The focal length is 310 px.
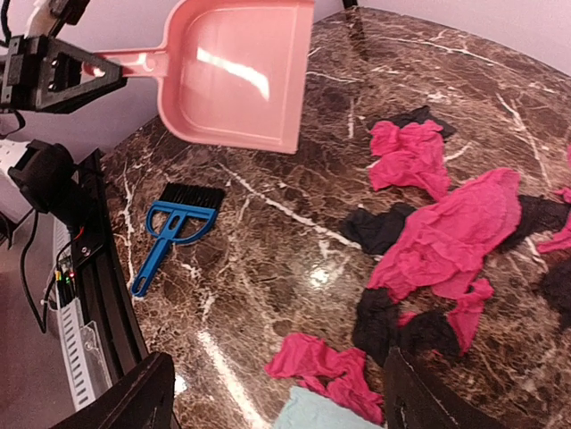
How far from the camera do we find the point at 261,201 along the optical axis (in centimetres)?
33.6

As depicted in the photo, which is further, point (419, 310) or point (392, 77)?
point (392, 77)

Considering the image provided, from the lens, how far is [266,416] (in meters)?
0.20

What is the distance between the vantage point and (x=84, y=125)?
1.720 feet

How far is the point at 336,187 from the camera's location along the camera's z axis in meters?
0.32

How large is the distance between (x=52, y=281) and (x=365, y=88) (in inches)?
21.58

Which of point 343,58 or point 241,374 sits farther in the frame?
point 343,58

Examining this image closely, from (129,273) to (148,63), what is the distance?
0.24 meters

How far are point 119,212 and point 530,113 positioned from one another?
58.9 centimetres

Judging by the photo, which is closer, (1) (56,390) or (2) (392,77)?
(1) (56,390)

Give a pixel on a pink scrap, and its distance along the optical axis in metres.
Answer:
[326, 365], 0.209 metres

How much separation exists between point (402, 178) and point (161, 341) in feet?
0.94

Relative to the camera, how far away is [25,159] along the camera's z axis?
314 mm

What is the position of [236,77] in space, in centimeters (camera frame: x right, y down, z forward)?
(-3.6, -12.3, 25.2)

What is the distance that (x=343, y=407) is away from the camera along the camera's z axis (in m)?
0.18

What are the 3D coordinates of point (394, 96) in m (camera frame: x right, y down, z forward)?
(0.160, -0.162, 0.375)

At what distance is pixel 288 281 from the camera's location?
0.889 ft

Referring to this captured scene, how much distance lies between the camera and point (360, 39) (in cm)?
50.2
